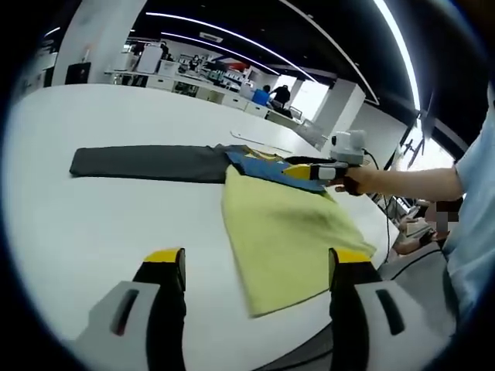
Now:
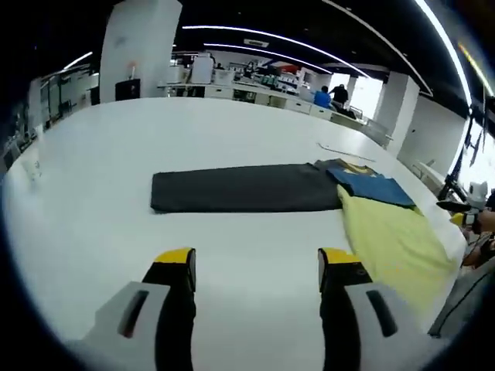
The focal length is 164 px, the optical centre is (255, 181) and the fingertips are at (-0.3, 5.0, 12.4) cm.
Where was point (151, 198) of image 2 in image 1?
[71, 165]
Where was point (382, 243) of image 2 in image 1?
[267, 217]
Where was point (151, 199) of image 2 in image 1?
[72, 165]
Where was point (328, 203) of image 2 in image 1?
[213, 178]
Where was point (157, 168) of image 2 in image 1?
[83, 145]
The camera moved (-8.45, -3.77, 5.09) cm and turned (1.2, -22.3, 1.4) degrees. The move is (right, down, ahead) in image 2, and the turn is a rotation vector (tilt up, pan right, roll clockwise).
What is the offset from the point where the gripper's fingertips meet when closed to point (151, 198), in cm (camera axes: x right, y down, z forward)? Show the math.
Match in image 1: (71, 165)
Lens distortion: too large to triangulate
Estimated depth ≈ 19.4 cm
Right of the camera ≈ -14.5 cm
Down from the camera ≈ 2.4 cm
Offset = (right, down, depth) - fingertips = (-14.5, 2.4, 19.4) - (-0.3, 5.0, 12.4) = (-14.2, -2.6, 7.0) cm
Between the fingers? no
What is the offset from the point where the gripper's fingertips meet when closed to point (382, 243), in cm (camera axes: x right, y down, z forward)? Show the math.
Match in image 1: (267, 217)
Lens distortion: too large to triangulate
Estimated depth ≈ 19.2 cm
Right of the camera ≈ 20.8 cm
Down from the camera ≈ 10.0 cm
Offset = (right, down, depth) - fingertips = (20.8, 10.0, 19.2) - (-0.3, 5.0, 12.4) = (21.1, 5.0, 6.8) cm
Between the fingers? no
